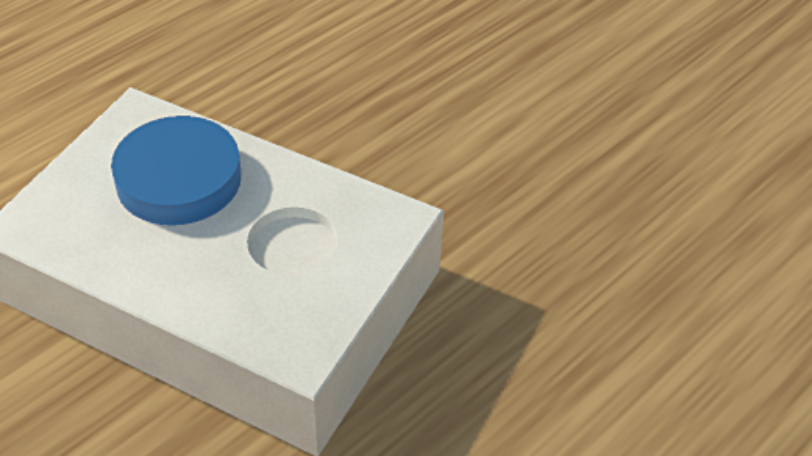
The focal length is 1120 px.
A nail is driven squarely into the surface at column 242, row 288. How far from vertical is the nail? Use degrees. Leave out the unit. 0
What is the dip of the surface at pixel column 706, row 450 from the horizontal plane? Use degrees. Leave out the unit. 0
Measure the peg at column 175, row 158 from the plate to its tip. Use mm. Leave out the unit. 7
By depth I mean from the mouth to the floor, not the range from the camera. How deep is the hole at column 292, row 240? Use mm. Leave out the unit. 4
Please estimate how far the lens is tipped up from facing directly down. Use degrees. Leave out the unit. 42
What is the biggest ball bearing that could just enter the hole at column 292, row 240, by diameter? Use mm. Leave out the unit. 21
